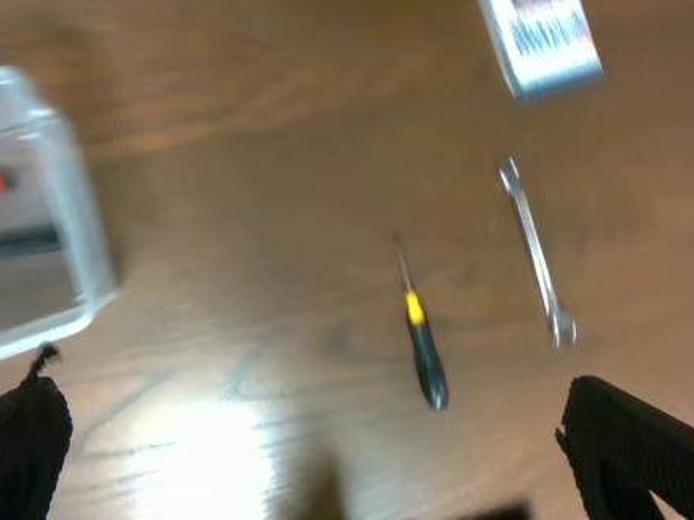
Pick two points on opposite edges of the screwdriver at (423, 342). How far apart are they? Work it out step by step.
True span ≈ 15.2 cm
Edge pixels: (396, 234), (440, 409)
Span in the image = √((440 - 396)² + (409 - 234)²) = 180 px
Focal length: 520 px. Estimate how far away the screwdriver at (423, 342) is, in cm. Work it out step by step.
Distance from the camera = focal length × true span / span in the image = 520 × 15.2 / 180 = 43.9 cm
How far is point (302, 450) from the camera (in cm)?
44.5
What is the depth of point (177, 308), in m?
0.440
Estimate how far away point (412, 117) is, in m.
0.454
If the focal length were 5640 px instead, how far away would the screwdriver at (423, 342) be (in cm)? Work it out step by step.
Distance from the camera = focal length × true span / span in the image = 5640 × 15.2 / 180 = 476.3 cm
